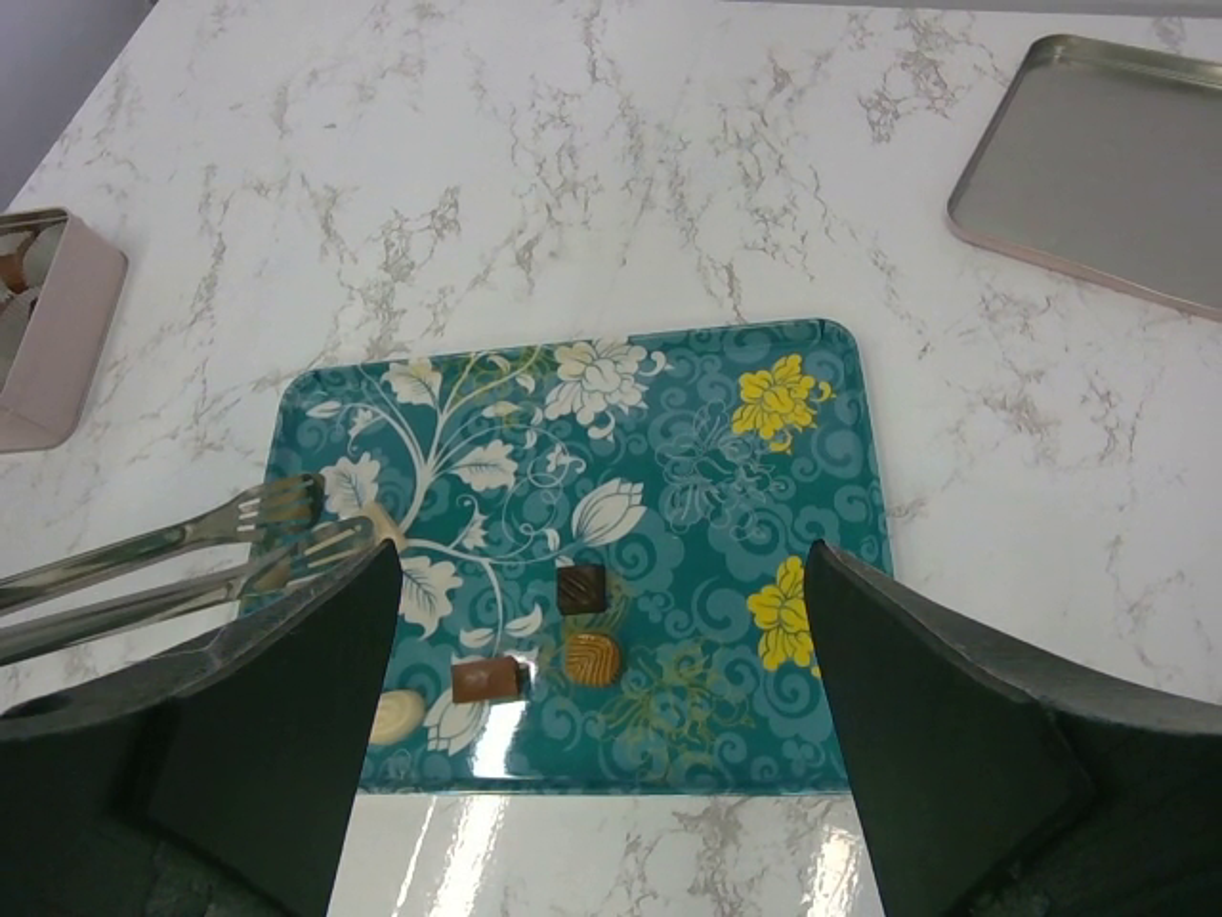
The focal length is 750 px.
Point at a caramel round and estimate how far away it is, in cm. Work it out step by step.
Location: (592, 654)
Opposite edges: (566, 660), (619, 660)
Apparent size = 619 - 566 = 53 px
True size ≈ 2.8 cm
Depth = focal length × true size / apparent size = 750 × 2.8 / 53 = 39.6 cm
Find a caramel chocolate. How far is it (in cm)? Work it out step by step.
Location: (489, 679)
Opposite edges: (453, 682), (520, 676)
Apparent size = √((520 - 453)² + (682 - 676)²) = 67 px
True size ≈ 3.7 cm
Depth = focal length × true size / apparent size = 750 × 3.7 / 67 = 41.4 cm
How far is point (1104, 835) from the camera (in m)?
0.061
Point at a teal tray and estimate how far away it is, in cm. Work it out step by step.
Location: (684, 459)
Opposite edges: (563, 344), (603, 792)
Apparent size = √((603 - 563)² + (792 - 344)²) = 450 px
True size ≈ 26.7 cm
Depth = focal length × true size / apparent size = 750 × 26.7 / 450 = 44.5 cm
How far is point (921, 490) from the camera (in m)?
0.414
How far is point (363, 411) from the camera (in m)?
0.502
